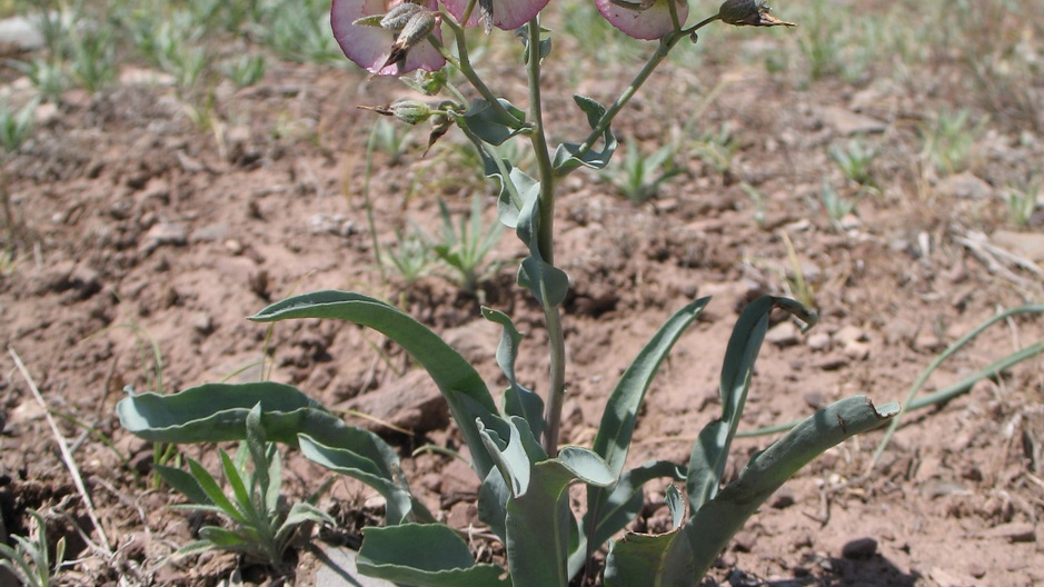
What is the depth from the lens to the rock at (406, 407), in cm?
39.5
